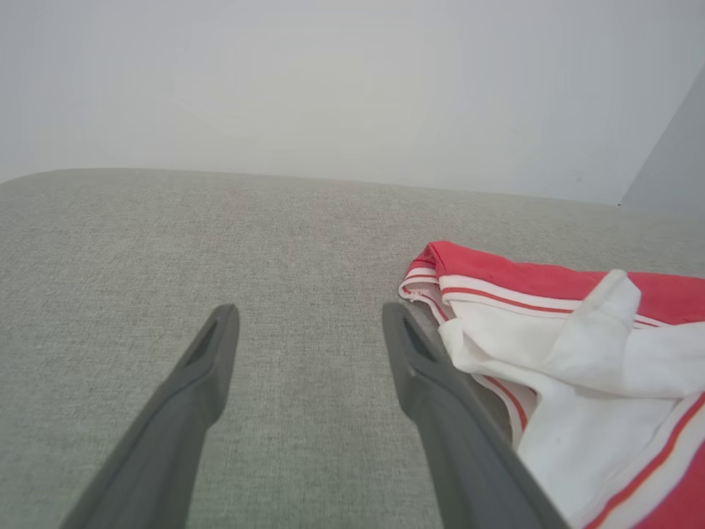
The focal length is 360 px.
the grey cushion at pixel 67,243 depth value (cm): 24.5
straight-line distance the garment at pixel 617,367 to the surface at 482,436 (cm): 12.8
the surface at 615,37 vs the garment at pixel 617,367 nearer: garment at pixel 617,367
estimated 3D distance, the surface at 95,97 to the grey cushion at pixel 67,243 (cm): 35.5
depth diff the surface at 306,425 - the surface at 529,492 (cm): 10.6
